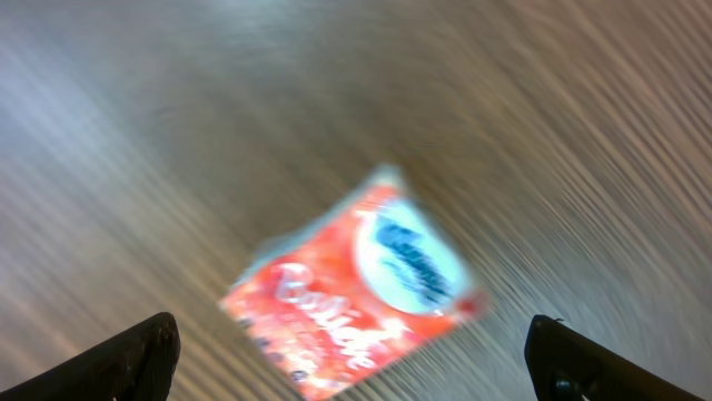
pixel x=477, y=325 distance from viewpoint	14.0 centimeters.
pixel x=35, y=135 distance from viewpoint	14.2 centimeters.
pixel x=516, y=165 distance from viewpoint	12.6 centimeters.
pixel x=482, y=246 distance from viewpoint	13.3 centimeters.
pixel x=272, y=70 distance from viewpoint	12.7 centimeters.
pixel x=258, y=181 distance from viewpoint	13.6 centimeters.
